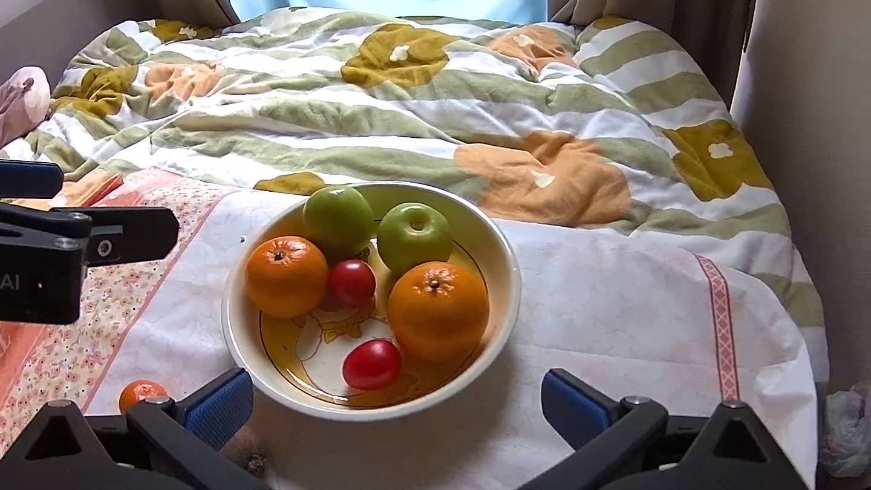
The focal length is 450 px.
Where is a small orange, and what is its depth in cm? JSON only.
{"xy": [439, 310], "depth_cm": 25.4}
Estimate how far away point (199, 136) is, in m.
0.888
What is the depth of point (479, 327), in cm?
25.9
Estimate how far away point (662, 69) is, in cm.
79.8
